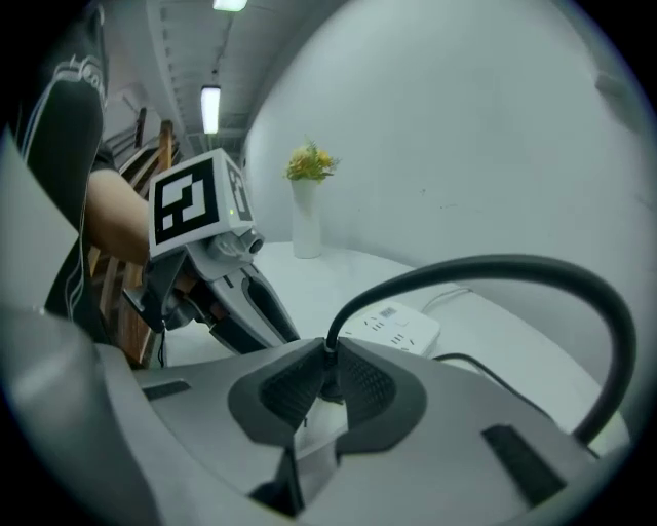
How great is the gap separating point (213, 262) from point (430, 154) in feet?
1.68

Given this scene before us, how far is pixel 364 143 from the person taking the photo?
0.48 metres

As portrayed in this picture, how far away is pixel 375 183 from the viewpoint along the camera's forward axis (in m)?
0.49

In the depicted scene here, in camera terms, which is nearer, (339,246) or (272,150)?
(339,246)

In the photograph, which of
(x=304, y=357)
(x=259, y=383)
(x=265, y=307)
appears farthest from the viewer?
(x=265, y=307)

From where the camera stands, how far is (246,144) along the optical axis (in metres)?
2.18

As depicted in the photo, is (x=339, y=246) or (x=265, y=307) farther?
(x=339, y=246)

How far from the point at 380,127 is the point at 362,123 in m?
0.09

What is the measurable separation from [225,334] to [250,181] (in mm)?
2717

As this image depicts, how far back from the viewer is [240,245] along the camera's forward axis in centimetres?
12.9

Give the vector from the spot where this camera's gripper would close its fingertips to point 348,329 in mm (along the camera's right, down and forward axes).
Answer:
(30, 28, 70)

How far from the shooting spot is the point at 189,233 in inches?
3.11

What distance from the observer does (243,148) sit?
244.4cm

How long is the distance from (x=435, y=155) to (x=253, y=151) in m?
2.45

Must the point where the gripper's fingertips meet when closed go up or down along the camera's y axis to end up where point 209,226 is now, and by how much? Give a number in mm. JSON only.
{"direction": "up", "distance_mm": 76}

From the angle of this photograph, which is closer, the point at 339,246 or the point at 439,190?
the point at 439,190

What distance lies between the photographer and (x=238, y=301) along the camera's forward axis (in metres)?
0.10

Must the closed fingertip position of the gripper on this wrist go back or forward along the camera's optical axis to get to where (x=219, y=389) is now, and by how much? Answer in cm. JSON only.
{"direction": "back", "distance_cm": 6.5}

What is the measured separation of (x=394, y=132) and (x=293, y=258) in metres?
0.53

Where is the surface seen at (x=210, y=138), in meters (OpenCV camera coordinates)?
(-2.304, -2.421, 2.095)

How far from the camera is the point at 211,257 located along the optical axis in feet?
0.32

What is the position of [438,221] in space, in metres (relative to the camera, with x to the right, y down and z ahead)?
(0.292, -0.108, 0.355)

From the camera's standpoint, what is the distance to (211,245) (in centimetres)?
9.6

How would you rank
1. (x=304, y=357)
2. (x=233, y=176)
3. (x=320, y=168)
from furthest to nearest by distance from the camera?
(x=320, y=168) → (x=233, y=176) → (x=304, y=357)

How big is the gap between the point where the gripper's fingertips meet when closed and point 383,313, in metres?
0.12

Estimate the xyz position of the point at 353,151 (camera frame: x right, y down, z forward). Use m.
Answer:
(0.097, -0.434, 0.530)

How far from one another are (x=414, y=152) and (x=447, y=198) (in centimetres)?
16.6
